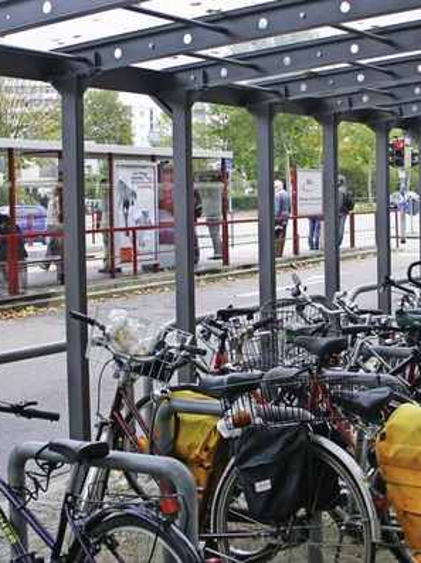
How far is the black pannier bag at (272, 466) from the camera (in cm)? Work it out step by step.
Endpoints: (272, 424), (272, 522)
Physical size ≈ 35.7 cm
Size in the image = 522 - 424 = 98 px
Focal length ≈ 1060 px
Distance = focal length · physical size / size in the image = 1060 · 35.7 / 98 = 386.1 cm
